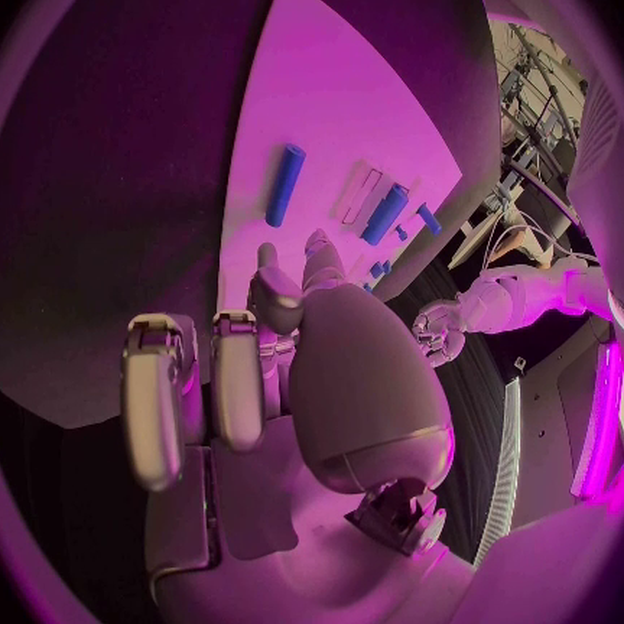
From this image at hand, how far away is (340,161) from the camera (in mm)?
142

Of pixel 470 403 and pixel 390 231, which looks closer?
pixel 390 231

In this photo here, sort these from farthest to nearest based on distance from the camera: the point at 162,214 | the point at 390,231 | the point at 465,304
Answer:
the point at 465,304
the point at 390,231
the point at 162,214

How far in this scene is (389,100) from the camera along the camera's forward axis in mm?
113

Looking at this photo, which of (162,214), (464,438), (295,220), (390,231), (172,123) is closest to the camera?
(172,123)

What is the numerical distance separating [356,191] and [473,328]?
379 millimetres

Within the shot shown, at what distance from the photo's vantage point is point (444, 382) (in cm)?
125.2

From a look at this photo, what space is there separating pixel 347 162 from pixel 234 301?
165 millimetres

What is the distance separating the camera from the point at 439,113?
0.141m

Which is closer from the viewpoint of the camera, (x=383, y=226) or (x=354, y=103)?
(x=354, y=103)

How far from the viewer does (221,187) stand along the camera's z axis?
0.113 m

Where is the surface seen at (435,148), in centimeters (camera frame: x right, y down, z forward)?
(15.7, -16.3, 18.0)

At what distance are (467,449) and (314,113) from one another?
6.212 ft

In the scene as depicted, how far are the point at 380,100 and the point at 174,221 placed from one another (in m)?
0.172

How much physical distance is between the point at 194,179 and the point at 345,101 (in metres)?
0.111

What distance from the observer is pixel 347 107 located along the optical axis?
0.348ft

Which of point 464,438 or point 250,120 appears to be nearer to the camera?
point 250,120

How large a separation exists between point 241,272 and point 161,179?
0.346 ft

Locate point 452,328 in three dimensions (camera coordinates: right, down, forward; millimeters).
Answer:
(322, 34, 378)

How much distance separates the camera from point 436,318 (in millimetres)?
403

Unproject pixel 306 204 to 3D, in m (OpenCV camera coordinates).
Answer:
(-0.004, -0.077, 0.162)

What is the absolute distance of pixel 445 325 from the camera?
388 mm

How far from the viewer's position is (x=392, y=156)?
163mm
